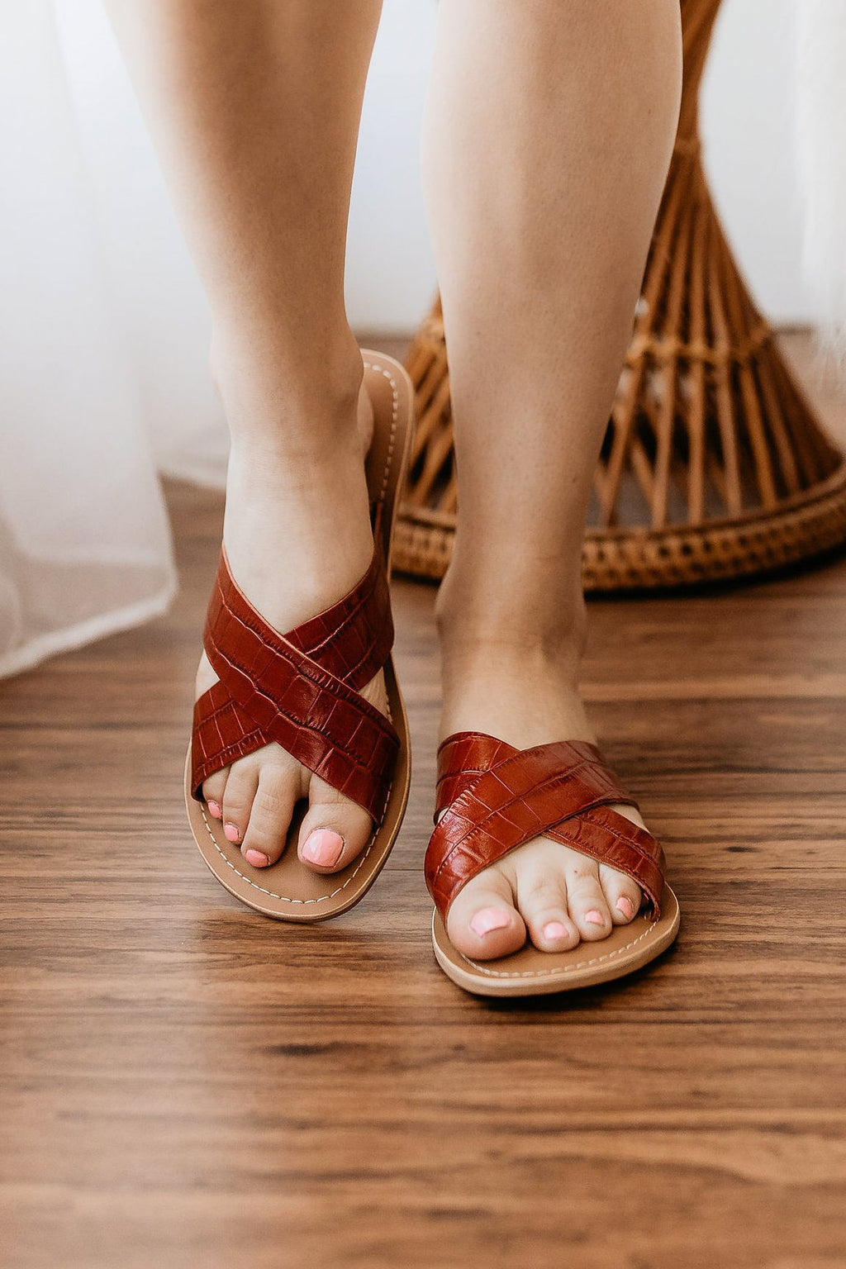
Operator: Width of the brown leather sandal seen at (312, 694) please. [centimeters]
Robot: 7.8
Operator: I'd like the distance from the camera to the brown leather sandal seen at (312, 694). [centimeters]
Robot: 68.0
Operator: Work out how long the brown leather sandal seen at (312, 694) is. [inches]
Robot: 9.1
